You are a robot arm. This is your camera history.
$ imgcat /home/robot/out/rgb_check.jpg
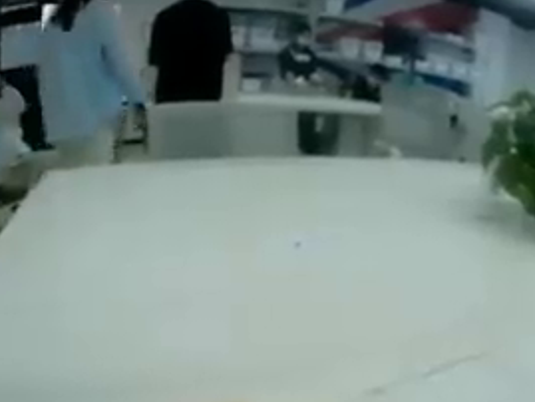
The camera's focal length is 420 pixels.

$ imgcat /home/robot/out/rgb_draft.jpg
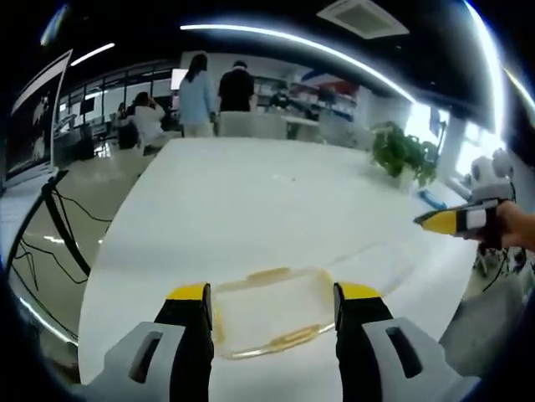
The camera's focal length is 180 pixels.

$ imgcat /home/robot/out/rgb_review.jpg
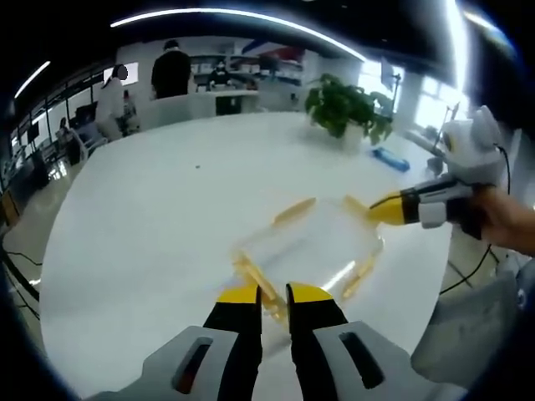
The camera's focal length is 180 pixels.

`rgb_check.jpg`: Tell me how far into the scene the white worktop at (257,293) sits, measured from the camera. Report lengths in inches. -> Approx. 19.8 in.
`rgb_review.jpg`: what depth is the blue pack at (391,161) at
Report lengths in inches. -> Approx. 23.7 in.
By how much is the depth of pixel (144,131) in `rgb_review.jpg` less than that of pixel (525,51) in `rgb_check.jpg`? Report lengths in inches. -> 167.7 in.
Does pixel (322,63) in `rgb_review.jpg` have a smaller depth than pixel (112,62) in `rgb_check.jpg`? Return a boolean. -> False
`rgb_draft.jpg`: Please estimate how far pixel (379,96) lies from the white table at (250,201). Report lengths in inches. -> Approx. 247.0 in.
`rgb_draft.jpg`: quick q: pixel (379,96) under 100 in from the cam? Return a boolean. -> False
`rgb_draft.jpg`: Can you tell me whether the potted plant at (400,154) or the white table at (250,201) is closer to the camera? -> The white table.
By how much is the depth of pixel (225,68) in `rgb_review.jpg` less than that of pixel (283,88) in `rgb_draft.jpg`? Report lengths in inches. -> 32.7 in.
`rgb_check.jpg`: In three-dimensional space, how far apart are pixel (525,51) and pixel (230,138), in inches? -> Approx. 224.0 in.
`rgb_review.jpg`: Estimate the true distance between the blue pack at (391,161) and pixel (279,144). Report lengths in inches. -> Approx. 18.1 in.
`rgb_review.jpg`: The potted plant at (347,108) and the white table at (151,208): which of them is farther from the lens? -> The potted plant.
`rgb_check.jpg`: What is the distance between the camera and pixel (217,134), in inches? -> Approx. 46.6 in.
